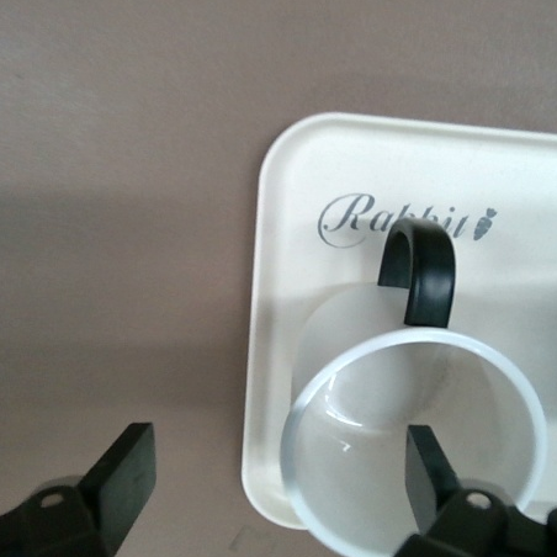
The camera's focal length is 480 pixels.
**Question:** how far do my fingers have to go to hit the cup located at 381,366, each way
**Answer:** Right by 4.8 centimeters, up by 0.7 centimeters and forward by 8.6 centimeters.

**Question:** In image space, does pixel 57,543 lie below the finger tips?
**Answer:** Yes.

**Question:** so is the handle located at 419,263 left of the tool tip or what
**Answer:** No.

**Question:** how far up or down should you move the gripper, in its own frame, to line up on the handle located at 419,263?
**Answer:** Up by 6.6 centimeters.

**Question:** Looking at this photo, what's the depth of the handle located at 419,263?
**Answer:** 16.2 centimeters.

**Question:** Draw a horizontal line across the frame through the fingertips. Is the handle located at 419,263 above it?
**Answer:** Yes.

